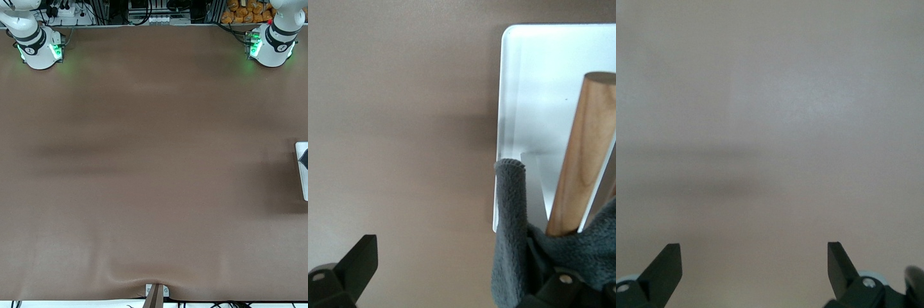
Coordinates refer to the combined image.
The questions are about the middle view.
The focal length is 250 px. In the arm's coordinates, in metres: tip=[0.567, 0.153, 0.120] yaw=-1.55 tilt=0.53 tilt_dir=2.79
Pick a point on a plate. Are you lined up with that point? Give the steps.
Plate: at (542, 77)
Spot straight below the gripper: (481, 151)
Offset right in the picture ~ 0.051 m
Offset up in the picture ~ 0.083 m
Picture right, in the arm's axes = (cos(yaw), sin(yaw)) = (cos(-1.55), sin(-1.55)) = (0.021, -1.000)
Picture up, in the arm's axes = (-sin(yaw), cos(yaw)) = (1.000, 0.021)
Move = offset right * picture right + offset up * picture up = 0.051 * (0.021, -1.000) + 0.083 * (1.000, 0.021) = (0.084, -0.049) m
Goal = tip + move = (0.567, 0.153) + (0.084, -0.049) = (0.651, 0.104) m
Length of the move = sqrt(0.084**2 + (-0.049)**2) = 0.097 m
Lined up (within 0.02 m)? 0.097 >= 0.02, so no
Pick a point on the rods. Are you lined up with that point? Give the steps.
Rods: at (587, 154)
Spot straight below the gripper: (481, 151)
Offset right in the picture ~ 0.061 m
Offset up in the picture ~ 0.092 m
Picture right, in the arm's axes = (cos(yaw), sin(yaw)) = (cos(-1.55), sin(-1.55)) = (0.021, -1.000)
Picture up, in the arm's axes = (-sin(yaw), cos(yaw)) = (1.000, 0.021)
Move = offset right * picture right + offset up * picture up = 0.061 * (0.021, -1.000) + 0.092 * (1.000, 0.021) = (0.093, -0.059) m
Goal = tip + move = (0.567, 0.153) + (0.093, -0.059) = (0.660, 0.094) m
Length of the move = sqrt(0.093**2 + (-0.059)**2) = 0.110 m
Lined up (within 0.02 m)? 0.110 >= 0.02, so no
